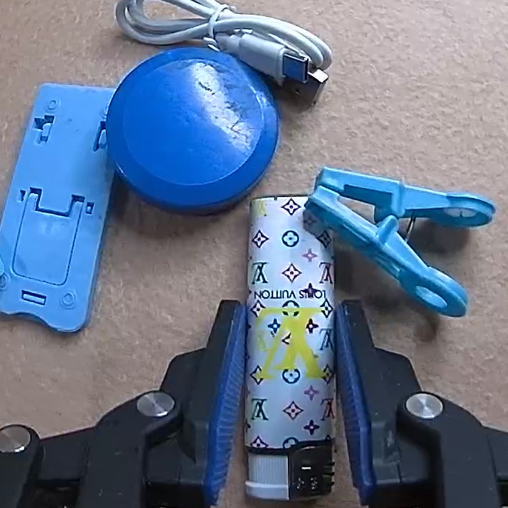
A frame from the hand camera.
> If the image were rotated 90 degrees clockwise, would the patterned lighter be below or above the blue round disc?
a) below
b) above
a)
> Suppose the blue round disc leans over sideways onto the patterned lighter. Which side of the blue round disc should be propped, left or right, camera's view?
a) right
b) left
a)
